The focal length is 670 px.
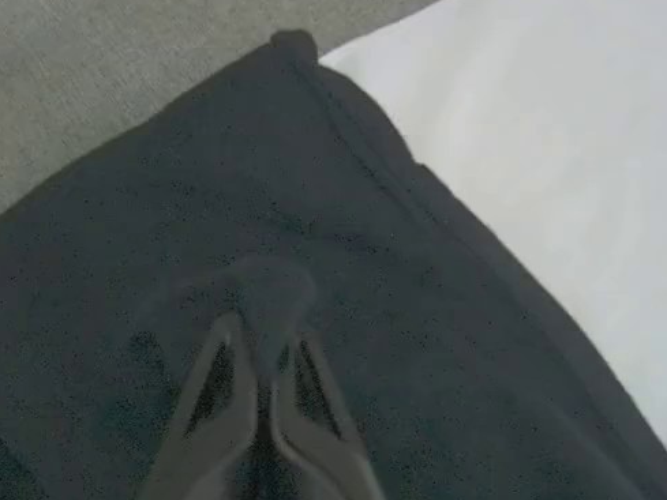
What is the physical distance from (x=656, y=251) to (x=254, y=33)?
126 millimetres

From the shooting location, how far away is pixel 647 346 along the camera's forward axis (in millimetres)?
157

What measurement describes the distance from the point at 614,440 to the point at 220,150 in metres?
0.111

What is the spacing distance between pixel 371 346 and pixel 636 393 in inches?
2.22

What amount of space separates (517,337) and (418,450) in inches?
1.33

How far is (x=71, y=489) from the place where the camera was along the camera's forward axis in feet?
0.430

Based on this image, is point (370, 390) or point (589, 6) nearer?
point (370, 390)

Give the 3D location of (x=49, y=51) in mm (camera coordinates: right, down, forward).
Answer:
(-91, -64, 208)

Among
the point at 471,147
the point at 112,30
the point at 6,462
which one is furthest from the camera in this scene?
the point at 112,30

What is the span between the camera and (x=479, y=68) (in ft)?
0.642

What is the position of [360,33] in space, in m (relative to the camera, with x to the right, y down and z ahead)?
(0.008, -0.064, 0.204)

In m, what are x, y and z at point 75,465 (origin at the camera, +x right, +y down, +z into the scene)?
(-0.053, 0.045, 0.133)

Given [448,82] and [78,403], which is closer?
[78,403]

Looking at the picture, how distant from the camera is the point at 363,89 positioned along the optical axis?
18.2 cm

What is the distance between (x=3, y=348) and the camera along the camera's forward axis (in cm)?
14.7

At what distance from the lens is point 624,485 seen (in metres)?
0.134

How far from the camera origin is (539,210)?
6.83 inches

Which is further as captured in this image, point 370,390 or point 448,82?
point 448,82

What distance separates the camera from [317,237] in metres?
0.162

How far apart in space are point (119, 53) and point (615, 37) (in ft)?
0.475

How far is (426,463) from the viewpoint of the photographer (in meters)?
0.137

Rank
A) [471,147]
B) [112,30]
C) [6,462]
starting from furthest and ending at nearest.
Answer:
[112,30]
[471,147]
[6,462]

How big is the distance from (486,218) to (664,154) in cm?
4.9
